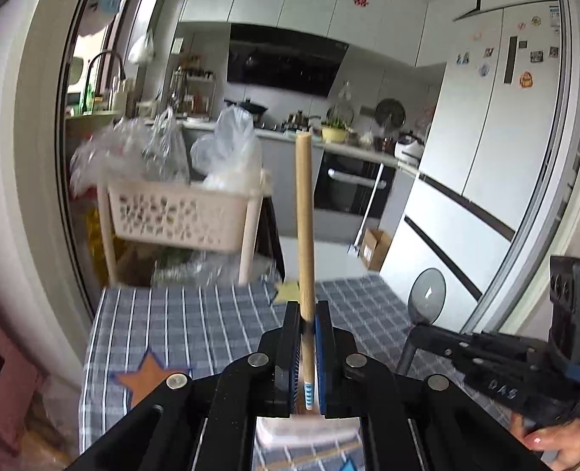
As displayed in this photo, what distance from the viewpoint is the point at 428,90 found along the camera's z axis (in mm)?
2028

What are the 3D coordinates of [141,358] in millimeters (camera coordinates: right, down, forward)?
(-267, 214, 375)

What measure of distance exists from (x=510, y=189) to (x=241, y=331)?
1.025 meters

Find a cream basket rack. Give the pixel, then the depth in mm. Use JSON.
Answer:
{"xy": [177, 214], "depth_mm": 524}

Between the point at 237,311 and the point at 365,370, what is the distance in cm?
50.6

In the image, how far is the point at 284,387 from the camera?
0.071m

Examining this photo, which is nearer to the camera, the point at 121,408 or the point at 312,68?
the point at 121,408

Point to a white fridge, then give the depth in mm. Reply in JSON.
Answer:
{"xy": [496, 142], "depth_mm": 786}

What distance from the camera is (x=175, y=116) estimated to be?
1.784m

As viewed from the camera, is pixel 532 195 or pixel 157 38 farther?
pixel 157 38

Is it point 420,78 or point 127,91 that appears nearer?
point 127,91

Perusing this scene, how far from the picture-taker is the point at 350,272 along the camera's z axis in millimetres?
1792

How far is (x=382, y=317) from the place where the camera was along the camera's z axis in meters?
0.599

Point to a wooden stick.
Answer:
(304,214)

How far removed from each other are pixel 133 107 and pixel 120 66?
0.558 meters

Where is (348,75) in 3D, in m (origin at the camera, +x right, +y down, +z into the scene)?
(0.492, -1.421, 1.978)

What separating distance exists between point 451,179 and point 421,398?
1.322m

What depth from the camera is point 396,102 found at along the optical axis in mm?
2112

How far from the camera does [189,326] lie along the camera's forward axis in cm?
47.4

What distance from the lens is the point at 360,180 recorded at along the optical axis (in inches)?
73.57
